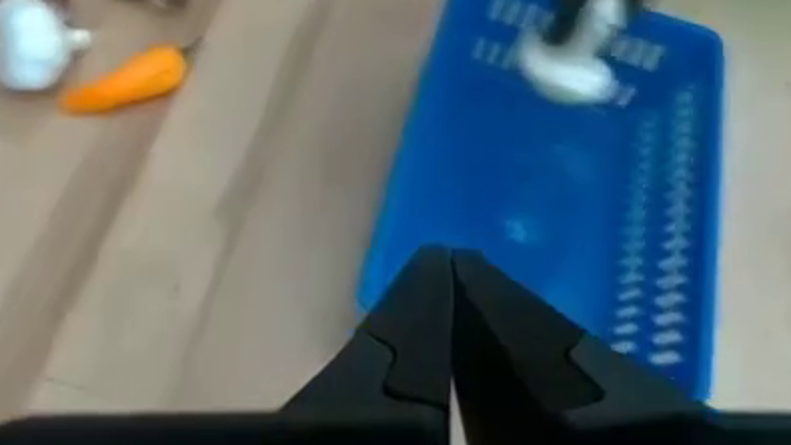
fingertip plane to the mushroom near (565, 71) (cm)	9.1
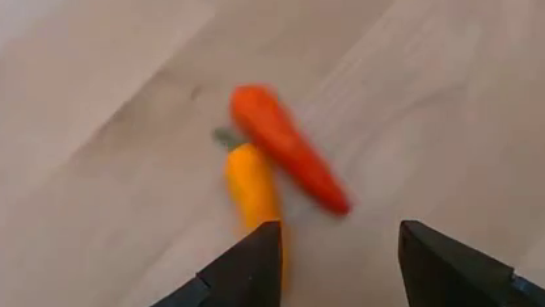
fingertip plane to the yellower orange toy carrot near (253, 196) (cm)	2.6
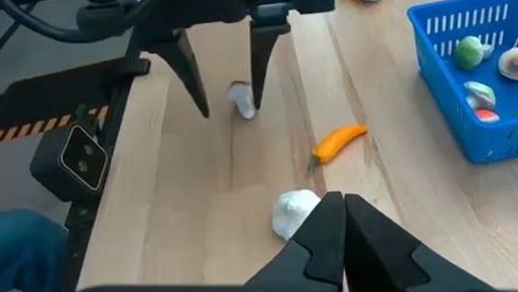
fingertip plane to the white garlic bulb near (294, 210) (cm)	11.7
